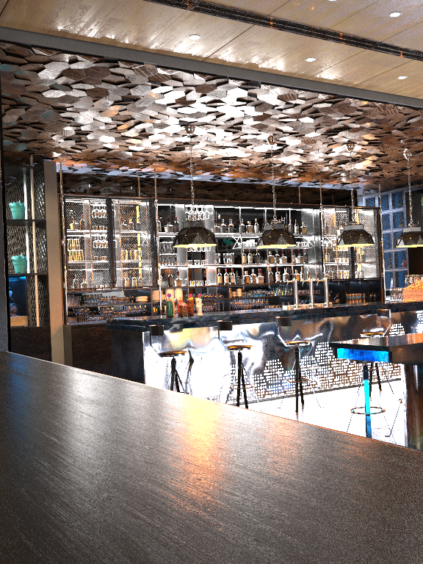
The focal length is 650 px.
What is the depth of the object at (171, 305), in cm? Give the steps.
Edge pixels: (170, 293), (168, 317)
Real size ≈ 31.8 cm
Apparent size = sqrt((170 - 168)^2 + (317 - 293)^2) = 24 px
Distance = focal length * real size / apparent size = 650 * 31.8 / 24 = 861.2 cm
